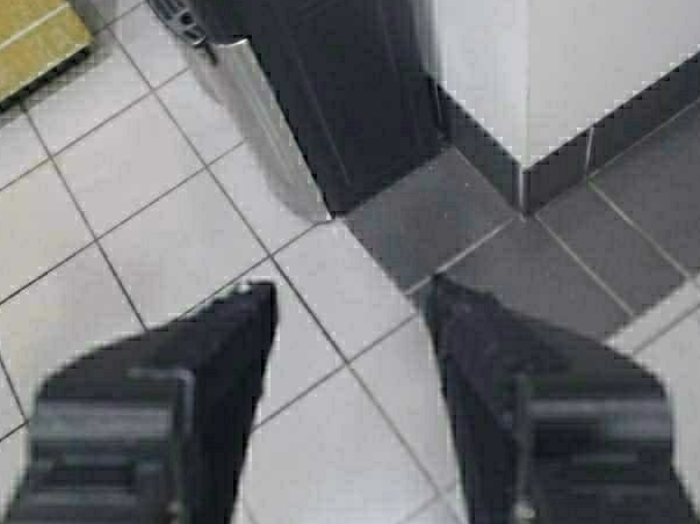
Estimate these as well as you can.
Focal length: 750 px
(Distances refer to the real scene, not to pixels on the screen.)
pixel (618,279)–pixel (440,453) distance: 0.42 m
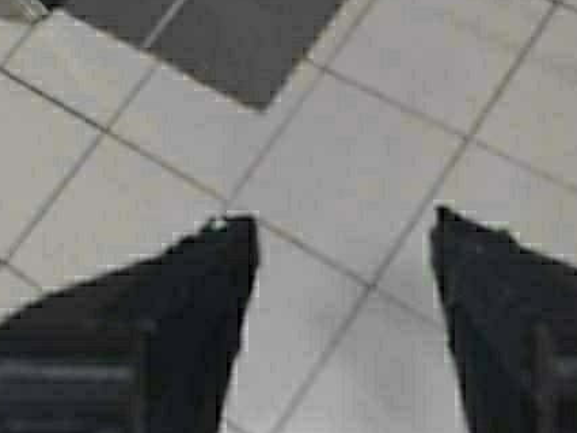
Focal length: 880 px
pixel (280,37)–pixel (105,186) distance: 0.38 m
